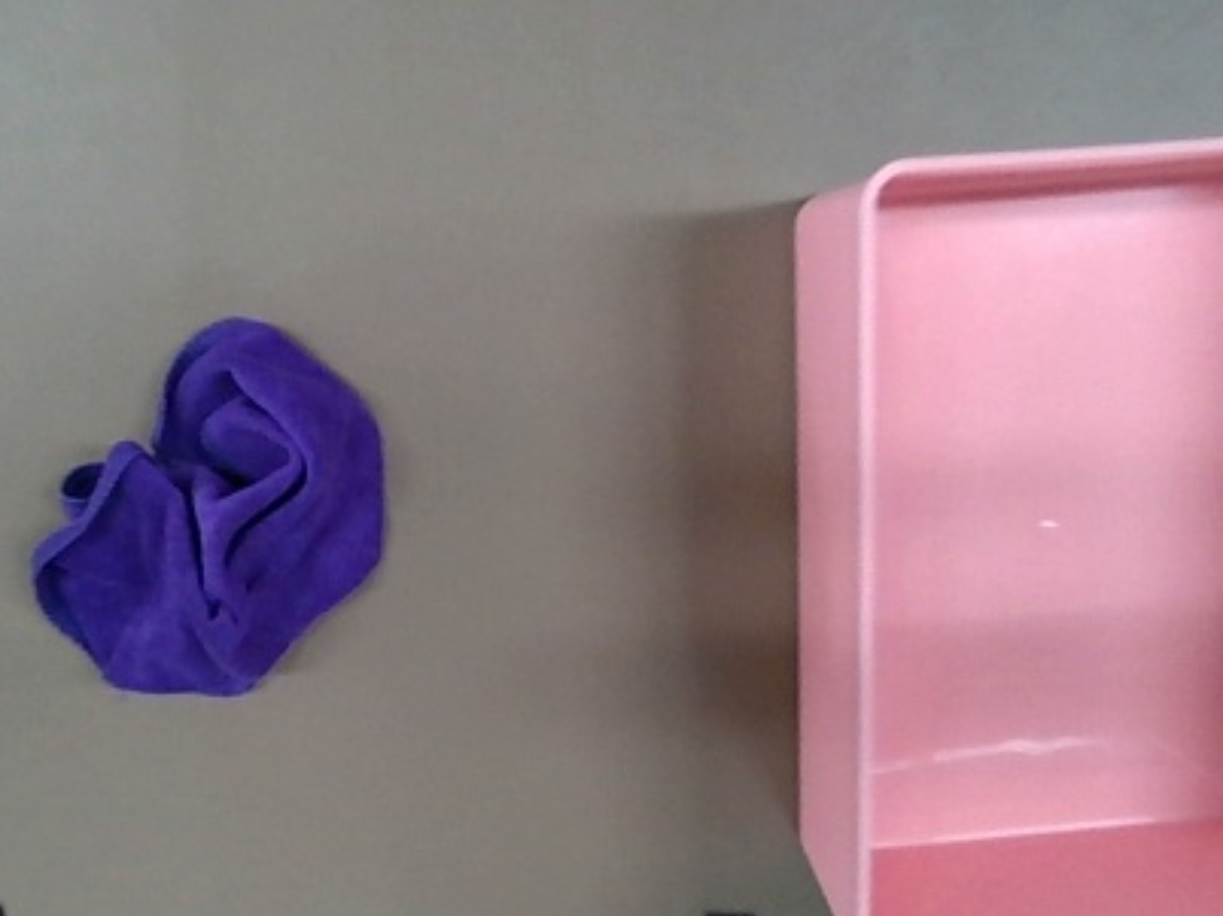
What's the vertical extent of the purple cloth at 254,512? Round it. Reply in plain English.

The purple cloth at 254,512 rises 5 cm from the table.

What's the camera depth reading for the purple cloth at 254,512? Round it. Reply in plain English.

From where the picture was taken, the purple cloth at 254,512 is about 46 cm away.

